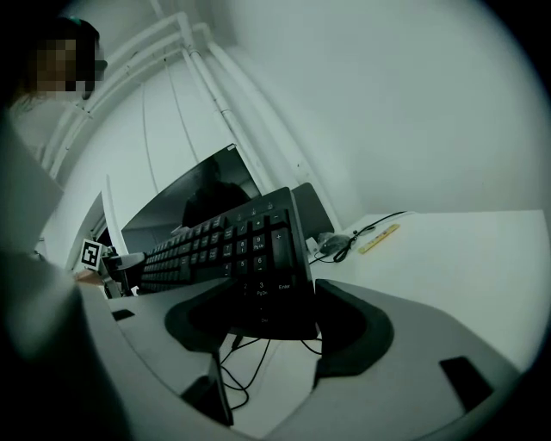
Query: From where this photo was taken, how far away is the spot at pixel (x=325, y=260)?
Result: 38.9 centimetres
Query: Where along the depth axis is the spot at pixel (x=295, y=258), counting from the camera?
Result: 9.7 centimetres
Query: If I'm looking through this camera, how far away is the spot at pixel (x=312, y=215)?
Result: 50.2 centimetres
